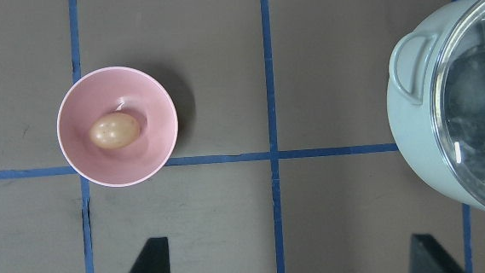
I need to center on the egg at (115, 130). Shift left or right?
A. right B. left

B

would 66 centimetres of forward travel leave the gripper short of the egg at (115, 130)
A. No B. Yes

A

